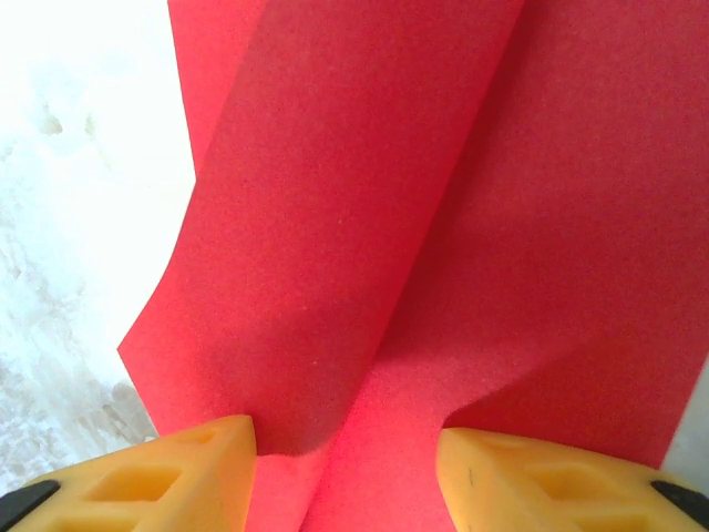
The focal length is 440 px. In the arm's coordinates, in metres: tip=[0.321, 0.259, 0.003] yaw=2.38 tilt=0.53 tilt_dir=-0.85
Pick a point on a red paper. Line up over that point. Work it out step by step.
Red paper: at (550, 320)
Spot straight below the gripper: (368, 422)
Gap right in the picture ≈ 0.032 m
Gap up in the picture ≈ 0.032 m
Picture right, in the arm's axes = (cos(yaw), sin(yaw)) = (cos(2.38), sin(2.38)) = (-0.724, 0.690)
Picture up, in the arm's axes = (-sin(yaw), cos(yaw)) = (-0.690, -0.724)
Move = gap right · picture right + gap up · picture up = 0.032 · (-0.724, 0.690) + 0.032 · (-0.690, -0.724) = (-0.045, -0.001) m
New position = tip + move = (0.321, 0.259) + (-0.045, -0.001) = (0.276, 0.258) m
Distance to move = √((-0.045)² + (-0.001)²) = 0.045 m
Lined up to begin with (within 0.02 m)? 0.045 ≥ 0.02, so no
